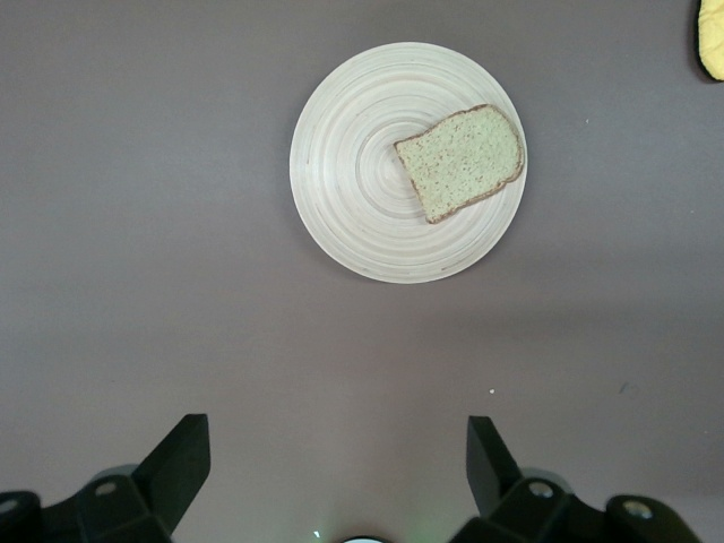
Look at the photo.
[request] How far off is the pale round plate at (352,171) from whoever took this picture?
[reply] Looks like 0.594m.
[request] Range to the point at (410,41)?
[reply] Roughly 0.578m.
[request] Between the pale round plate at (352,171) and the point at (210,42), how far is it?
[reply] approx 0.256m
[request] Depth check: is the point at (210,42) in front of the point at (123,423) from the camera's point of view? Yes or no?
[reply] Yes
